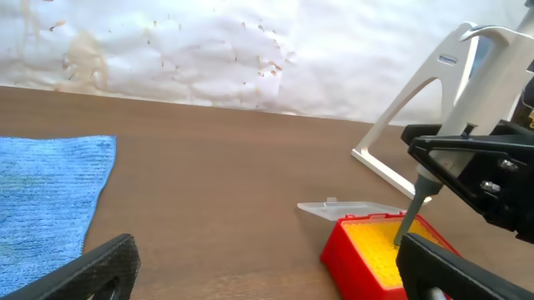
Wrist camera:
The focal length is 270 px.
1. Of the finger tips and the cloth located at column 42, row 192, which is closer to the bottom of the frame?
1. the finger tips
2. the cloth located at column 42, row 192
1
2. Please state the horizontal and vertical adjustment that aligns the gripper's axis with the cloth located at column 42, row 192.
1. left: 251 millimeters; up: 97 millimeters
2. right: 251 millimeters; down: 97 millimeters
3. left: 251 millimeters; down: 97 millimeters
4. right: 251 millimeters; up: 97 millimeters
3
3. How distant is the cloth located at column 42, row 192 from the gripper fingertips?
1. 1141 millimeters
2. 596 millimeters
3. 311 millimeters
3
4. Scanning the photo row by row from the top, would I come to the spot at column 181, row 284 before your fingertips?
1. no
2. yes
1
